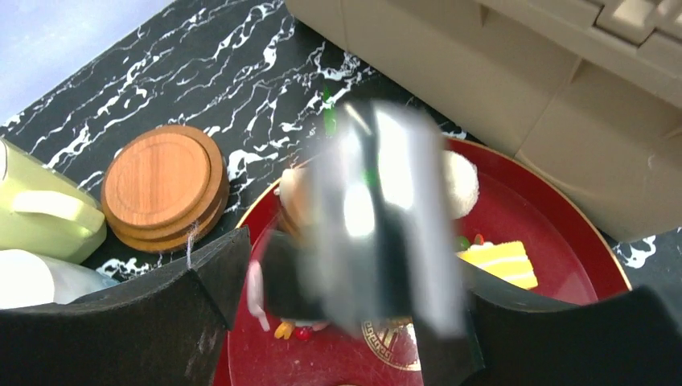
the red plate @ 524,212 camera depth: 29cm.
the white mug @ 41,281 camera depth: 22cm.
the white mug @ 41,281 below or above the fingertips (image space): Below.
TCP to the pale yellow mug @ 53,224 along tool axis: 7cm.
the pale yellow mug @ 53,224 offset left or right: Left 21cm.
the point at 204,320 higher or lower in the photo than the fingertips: Lower.
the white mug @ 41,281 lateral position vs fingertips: Left 18cm.
